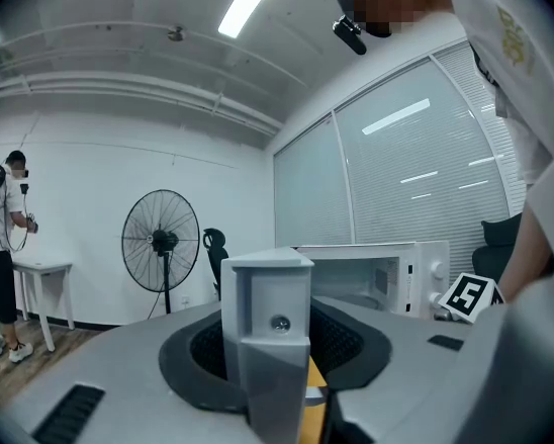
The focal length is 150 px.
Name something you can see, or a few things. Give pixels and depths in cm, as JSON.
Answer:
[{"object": "floor fan", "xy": [161, 242], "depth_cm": 97.1}]

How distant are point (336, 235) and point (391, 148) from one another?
2.754 ft

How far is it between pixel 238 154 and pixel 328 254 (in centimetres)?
222.7

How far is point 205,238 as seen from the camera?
1181mm

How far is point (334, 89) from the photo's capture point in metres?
1.332

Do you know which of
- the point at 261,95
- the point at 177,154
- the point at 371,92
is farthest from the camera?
the point at 261,95

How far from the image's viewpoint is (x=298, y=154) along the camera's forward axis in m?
1.785

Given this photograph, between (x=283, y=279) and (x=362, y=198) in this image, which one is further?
(x=362, y=198)

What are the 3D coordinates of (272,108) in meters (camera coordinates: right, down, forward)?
(-0.074, -2.018, 2.348)

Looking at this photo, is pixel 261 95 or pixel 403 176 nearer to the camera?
pixel 403 176

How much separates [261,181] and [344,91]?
160.2 centimetres

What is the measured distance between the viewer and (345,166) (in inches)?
49.28

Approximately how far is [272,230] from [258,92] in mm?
2252

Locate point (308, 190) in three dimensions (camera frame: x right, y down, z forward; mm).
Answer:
(343, -338, 1604)

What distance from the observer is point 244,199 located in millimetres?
2078

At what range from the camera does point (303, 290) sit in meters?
0.075

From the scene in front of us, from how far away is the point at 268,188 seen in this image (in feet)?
7.268

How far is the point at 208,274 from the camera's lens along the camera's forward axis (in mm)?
1667
